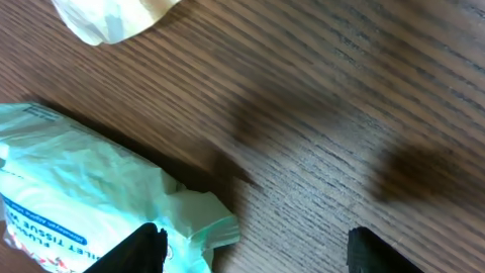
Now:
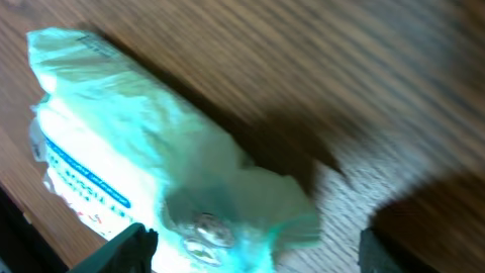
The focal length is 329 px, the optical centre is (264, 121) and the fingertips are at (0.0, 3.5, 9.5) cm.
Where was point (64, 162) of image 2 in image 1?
[22, 216]
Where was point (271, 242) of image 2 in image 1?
[202, 246]
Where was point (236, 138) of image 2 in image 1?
[166, 170]
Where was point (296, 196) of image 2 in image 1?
[215, 206]
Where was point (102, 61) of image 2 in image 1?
[48, 125]
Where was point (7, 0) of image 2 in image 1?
out of view
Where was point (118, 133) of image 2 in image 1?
[68, 182]
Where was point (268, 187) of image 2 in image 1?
[193, 203]
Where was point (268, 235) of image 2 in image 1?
[199, 241]
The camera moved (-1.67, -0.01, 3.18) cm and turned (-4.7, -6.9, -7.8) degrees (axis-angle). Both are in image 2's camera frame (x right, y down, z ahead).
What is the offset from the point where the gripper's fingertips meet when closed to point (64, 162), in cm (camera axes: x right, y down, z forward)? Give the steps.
Match in image 1: (22, 216)
Lens distortion: small, but there's too little parallax to triangulate reliably
Depth ≈ 11.1 cm
Right of the camera = (x - centre x) * depth / focal length = (64 - 264) * 11.1 / 329 = -6.7 cm
Down from the camera = (y - centre y) * depth / focal length = (162 - 121) * 11.1 / 329 = 1.4 cm
From the fingertips = (right, down, depth) - fingertips = (-6.7, 1.4, 11.1) - (0.0, 3.5, 9.5) = (-6.7, -2.1, 1.6) cm
If I closed now, would that point be between the fingertips? no
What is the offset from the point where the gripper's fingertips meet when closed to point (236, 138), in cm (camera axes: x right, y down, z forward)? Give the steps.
Match in image 1: (166, 170)
Lens distortion: small
Corrected for the turn = (166, 170) rotated by (4.7, 6.9, 7.8) degrees = (205, 131)
Shift in x = 205 - 236 = -31 px
Pixels from centre = 205 - 264 = -59 px
Depth = (focal length * move right - pixels from centre * move ahead) / shift = (329 * (-1.67) - (-59) * 3.18) / (-31) = (-549.43 - (-187.62)) / (-31) = -361.81 / (-31) = 11.7 cm
Right of the camera = (x - centre x) * depth / focal length = (236 - 264) * 11.7 / 329 = -1.0 cm
Down from the camera = (y - centre y) * depth / focal length = (138 - 121) * 11.7 / 329 = 0.6 cm
From the fingertips = (right, down, depth) - fingertips = (-1.0, 0.6, 11.7) - (0.0, 3.5, 9.5) = (-1.0, -2.9, 2.2) cm
If I closed now, would that point be between the fingertips? no
